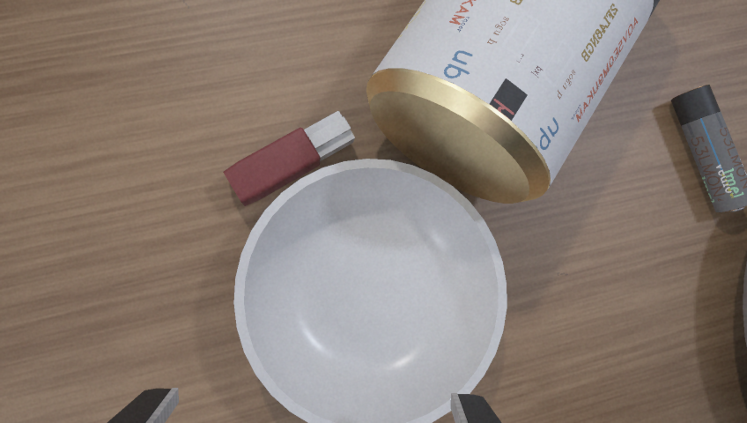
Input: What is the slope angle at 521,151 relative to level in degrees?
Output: 50
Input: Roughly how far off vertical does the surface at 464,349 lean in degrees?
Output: 31
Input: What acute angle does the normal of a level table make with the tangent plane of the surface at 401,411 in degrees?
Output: 25
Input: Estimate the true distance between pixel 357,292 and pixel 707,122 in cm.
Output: 15.2
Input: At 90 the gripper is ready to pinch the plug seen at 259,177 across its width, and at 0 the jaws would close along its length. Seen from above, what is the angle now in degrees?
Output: 33
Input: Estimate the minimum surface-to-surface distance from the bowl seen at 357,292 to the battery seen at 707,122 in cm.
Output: 10.1
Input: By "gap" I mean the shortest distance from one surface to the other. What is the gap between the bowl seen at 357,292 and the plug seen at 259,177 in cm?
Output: 0.9
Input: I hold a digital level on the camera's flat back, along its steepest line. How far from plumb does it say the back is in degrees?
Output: 80
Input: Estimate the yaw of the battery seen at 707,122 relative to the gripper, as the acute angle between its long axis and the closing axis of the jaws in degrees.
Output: 69
